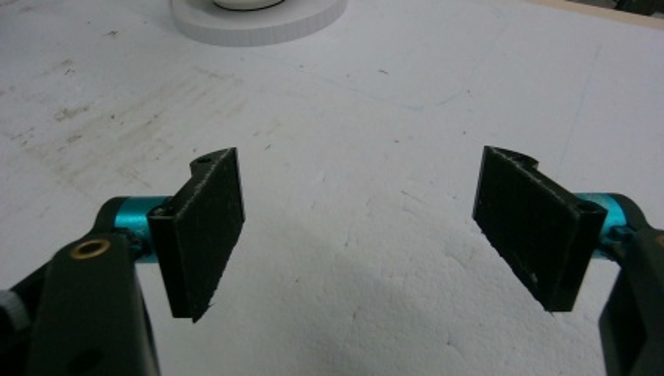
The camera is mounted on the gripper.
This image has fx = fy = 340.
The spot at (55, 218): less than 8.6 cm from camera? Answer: No.
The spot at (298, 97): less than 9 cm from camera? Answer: No.
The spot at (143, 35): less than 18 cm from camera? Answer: No.
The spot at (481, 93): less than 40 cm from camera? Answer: Yes.
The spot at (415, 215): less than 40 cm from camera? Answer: Yes.
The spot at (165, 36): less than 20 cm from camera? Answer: No.
